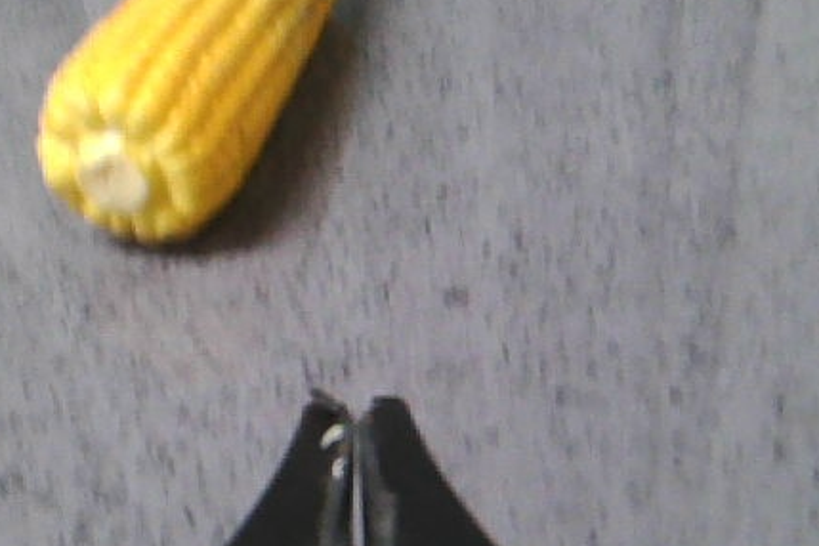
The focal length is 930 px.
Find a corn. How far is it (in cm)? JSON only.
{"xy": [163, 105], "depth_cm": 20.8}
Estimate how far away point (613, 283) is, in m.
0.202
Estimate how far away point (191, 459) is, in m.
0.179
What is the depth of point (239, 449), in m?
0.179
